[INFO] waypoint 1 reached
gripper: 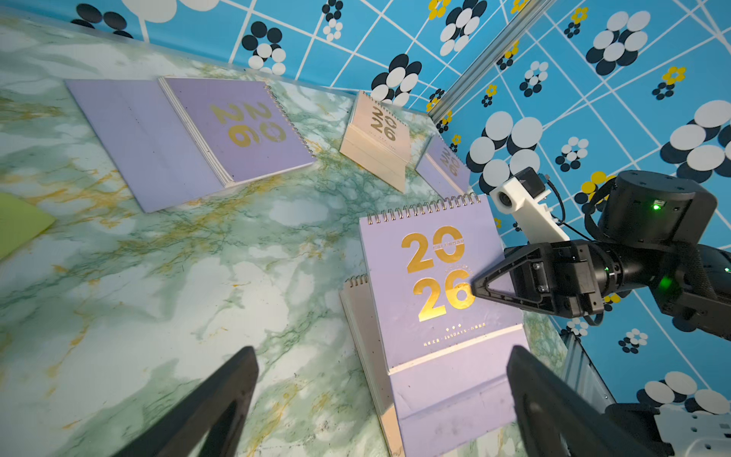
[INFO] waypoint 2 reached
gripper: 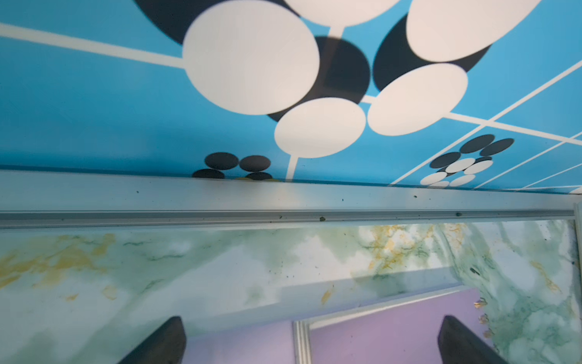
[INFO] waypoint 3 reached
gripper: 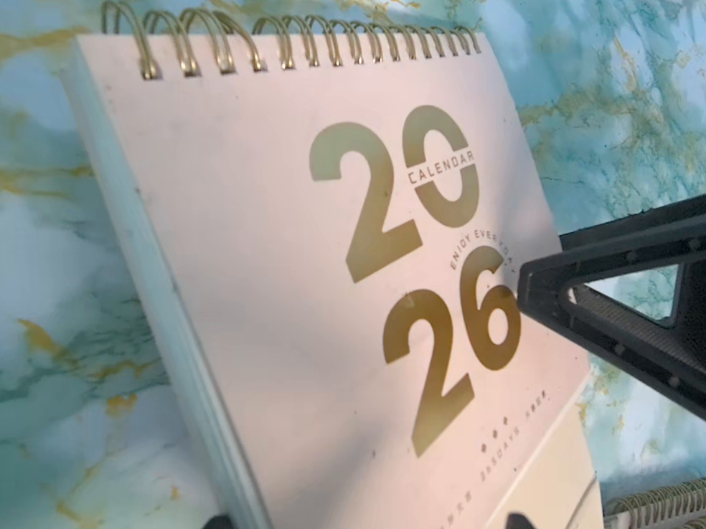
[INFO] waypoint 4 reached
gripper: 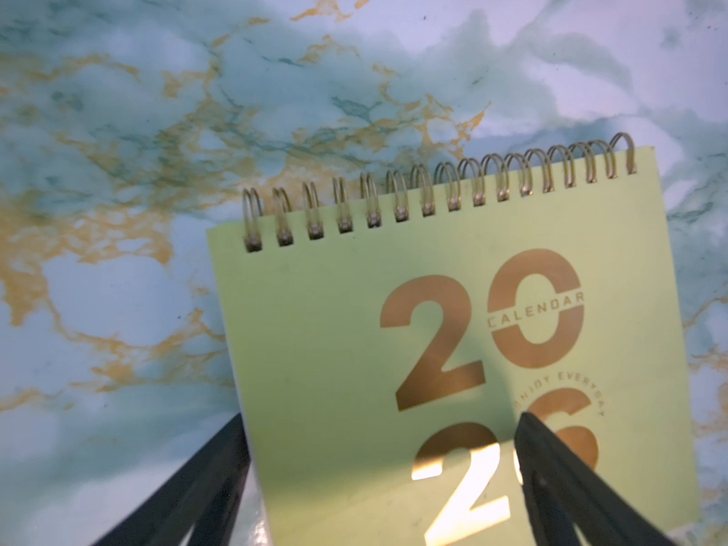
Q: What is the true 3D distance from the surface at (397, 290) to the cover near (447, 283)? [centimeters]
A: 1.7 cm
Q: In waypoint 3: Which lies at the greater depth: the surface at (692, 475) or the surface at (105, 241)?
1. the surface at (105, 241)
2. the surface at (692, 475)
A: 2
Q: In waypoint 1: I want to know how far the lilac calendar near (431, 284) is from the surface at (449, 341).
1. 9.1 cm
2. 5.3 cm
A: 2
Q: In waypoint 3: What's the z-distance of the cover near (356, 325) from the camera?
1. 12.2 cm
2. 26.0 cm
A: 1
